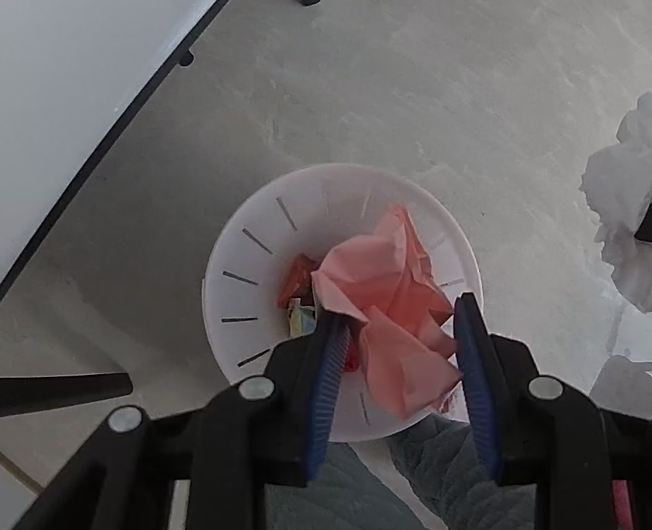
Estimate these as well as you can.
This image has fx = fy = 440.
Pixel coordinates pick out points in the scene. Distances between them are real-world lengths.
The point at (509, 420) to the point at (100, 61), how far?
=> 0.217 m
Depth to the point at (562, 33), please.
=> 0.961 m
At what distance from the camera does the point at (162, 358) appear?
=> 0.907 m
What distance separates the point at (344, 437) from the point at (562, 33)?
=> 1.179 m
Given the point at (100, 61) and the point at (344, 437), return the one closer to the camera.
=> The point at (100, 61)
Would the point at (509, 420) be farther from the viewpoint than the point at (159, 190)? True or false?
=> False
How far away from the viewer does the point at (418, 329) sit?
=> 0.105 m
